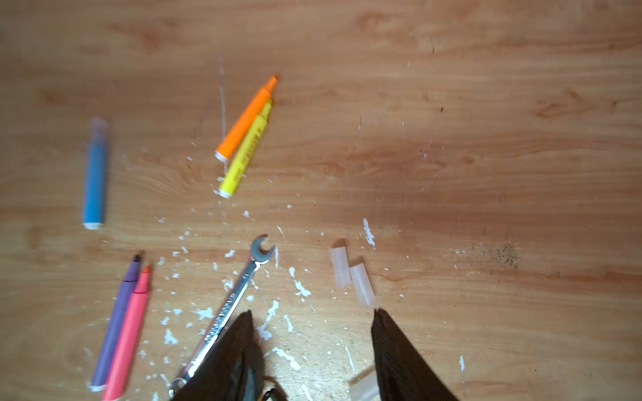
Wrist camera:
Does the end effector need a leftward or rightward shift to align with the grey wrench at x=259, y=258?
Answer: left
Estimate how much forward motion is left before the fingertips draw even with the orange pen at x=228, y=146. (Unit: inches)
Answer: ~7.9 inches
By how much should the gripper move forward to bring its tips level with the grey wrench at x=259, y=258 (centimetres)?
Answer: ~12.6 centimetres
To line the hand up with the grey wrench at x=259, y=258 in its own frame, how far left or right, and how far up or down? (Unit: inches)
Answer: left 2.2 inches / down 3.1 inches
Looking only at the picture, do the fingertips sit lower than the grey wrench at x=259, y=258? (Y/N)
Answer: Y
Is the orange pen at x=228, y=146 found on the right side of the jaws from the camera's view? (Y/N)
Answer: N
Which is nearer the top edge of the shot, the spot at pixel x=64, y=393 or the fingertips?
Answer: the fingertips
